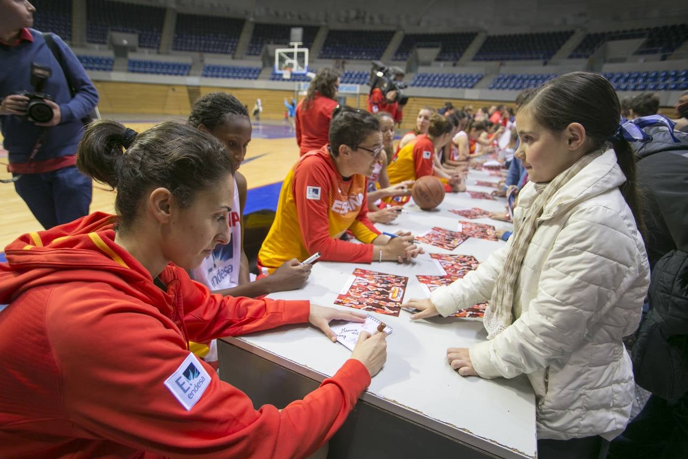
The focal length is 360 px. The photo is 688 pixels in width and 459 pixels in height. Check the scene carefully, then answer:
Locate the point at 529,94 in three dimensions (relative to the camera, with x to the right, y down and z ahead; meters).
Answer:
(0.66, -0.49, 1.31)

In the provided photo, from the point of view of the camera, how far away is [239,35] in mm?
24509

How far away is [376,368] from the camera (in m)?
1.15

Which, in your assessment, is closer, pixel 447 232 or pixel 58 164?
pixel 58 164

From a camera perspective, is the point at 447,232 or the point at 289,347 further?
the point at 447,232

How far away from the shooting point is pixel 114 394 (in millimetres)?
675

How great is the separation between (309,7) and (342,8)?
2.19m

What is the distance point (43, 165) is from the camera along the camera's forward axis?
6.71 feet

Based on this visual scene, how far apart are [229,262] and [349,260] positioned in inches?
26.5

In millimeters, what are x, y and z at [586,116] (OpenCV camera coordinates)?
(731, -340, 1099)

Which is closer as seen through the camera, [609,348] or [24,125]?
[609,348]

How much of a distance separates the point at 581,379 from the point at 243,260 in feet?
5.62

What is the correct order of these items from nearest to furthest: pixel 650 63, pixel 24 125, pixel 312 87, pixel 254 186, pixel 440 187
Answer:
1. pixel 24 125
2. pixel 440 187
3. pixel 312 87
4. pixel 254 186
5. pixel 650 63

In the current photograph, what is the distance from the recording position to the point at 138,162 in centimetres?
89

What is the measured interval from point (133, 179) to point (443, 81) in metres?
21.3

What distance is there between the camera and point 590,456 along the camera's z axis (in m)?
1.19

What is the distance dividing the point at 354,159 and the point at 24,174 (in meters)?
1.87

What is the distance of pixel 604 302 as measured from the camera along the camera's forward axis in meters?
1.01

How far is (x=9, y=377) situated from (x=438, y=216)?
282 centimetres

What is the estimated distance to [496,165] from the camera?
259 inches

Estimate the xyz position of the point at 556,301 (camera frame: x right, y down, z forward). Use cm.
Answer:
(59, 20, 102)

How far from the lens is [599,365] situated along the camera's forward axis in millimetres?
1079

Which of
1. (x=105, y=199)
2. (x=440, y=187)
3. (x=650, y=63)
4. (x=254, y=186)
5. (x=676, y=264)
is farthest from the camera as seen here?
(x=650, y=63)
